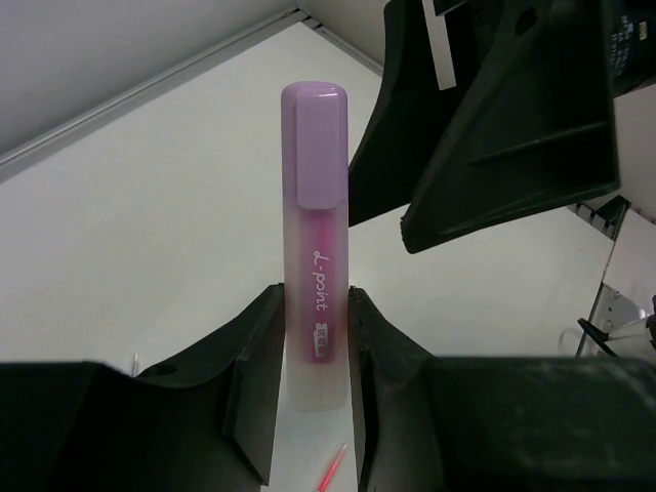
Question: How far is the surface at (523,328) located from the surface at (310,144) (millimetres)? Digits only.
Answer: 513

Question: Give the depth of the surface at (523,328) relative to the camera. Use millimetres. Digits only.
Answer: 548

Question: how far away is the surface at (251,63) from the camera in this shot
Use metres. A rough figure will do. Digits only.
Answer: 0.68

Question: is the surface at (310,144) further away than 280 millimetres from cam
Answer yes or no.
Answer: no

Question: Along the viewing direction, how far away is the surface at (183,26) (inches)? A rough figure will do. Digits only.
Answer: 25

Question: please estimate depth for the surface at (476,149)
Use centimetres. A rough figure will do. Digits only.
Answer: 13

